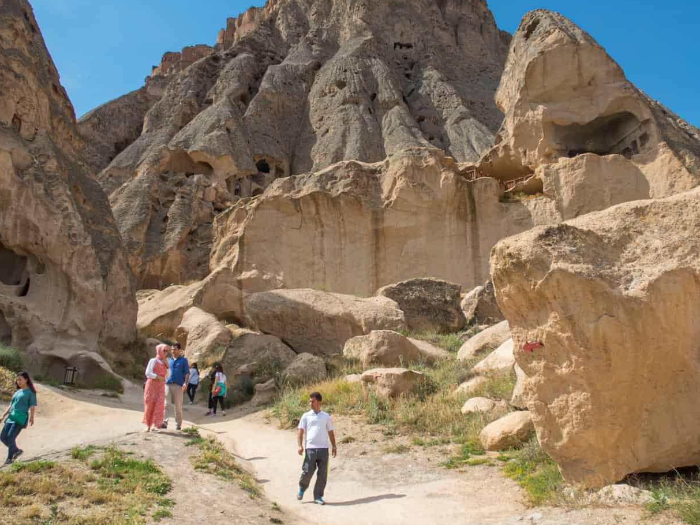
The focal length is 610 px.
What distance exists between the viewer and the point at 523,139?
2183 centimetres

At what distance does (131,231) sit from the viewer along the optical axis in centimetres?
3073

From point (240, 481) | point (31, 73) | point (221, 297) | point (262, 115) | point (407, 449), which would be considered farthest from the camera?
point (262, 115)

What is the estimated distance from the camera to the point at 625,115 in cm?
2054

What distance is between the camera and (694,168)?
1782cm

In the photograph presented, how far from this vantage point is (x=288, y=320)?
1602cm

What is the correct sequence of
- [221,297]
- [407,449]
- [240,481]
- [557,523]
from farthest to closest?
1. [221,297]
2. [407,449]
3. [240,481]
4. [557,523]

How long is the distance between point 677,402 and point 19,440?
7748mm

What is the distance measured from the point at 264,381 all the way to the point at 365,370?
2338 mm

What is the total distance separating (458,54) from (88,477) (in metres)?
53.3

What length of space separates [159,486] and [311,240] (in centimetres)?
1566

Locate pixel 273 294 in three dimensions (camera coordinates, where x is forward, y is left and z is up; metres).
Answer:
(16.67, 2.07, -0.86)

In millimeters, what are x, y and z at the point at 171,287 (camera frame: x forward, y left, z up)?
(24039, 6938, -941)

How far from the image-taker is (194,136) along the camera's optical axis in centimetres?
3894

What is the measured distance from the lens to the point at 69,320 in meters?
14.7

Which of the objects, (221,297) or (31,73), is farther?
(221,297)

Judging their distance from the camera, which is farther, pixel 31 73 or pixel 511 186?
pixel 511 186

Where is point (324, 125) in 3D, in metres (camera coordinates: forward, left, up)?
(44.39, 1.90, 10.11)

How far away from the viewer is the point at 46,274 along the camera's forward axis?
15192mm

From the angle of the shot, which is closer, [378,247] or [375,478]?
[375,478]

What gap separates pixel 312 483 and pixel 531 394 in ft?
9.25

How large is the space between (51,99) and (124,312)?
6902mm

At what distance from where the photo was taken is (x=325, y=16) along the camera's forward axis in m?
55.3
